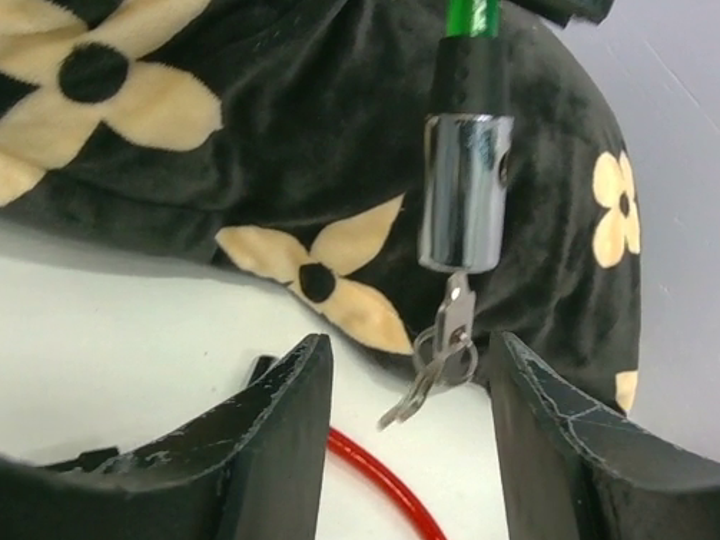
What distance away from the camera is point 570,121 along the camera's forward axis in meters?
0.44

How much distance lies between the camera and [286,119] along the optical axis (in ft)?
1.22

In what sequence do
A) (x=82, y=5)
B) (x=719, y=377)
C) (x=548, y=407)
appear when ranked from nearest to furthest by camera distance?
(x=548, y=407)
(x=82, y=5)
(x=719, y=377)

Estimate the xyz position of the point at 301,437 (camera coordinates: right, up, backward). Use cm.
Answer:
(-0.9, -2.6, -9.8)

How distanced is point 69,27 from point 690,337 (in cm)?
59.6

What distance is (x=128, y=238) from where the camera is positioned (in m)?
0.38

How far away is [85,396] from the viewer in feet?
1.12

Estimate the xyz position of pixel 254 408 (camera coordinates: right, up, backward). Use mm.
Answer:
(-16, -22, -97)

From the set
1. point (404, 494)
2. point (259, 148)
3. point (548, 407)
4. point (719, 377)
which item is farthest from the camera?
point (719, 377)

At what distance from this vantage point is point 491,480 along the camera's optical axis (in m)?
0.47

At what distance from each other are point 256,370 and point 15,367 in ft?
0.42

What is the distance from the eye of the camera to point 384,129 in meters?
0.39

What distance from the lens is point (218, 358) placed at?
0.40 m

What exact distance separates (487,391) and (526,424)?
44.9 cm

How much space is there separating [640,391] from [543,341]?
24.8 cm

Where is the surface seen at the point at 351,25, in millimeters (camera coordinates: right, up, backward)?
(-4, 144, -366)

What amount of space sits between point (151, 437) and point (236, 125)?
7.07 inches

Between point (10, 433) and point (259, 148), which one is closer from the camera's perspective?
point (10, 433)

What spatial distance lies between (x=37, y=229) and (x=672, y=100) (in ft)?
1.93

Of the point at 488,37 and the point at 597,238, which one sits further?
the point at 597,238

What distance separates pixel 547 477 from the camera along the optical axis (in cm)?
7.7

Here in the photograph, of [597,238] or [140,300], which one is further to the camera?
[597,238]

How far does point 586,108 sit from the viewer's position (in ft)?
1.51
